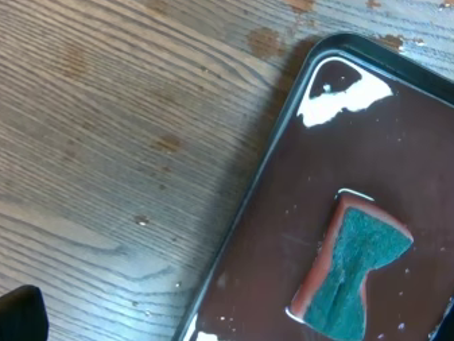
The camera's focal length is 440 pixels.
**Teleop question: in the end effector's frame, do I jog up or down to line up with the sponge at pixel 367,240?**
down

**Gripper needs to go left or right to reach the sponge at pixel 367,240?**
right

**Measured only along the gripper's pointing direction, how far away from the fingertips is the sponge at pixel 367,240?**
6.5 inches

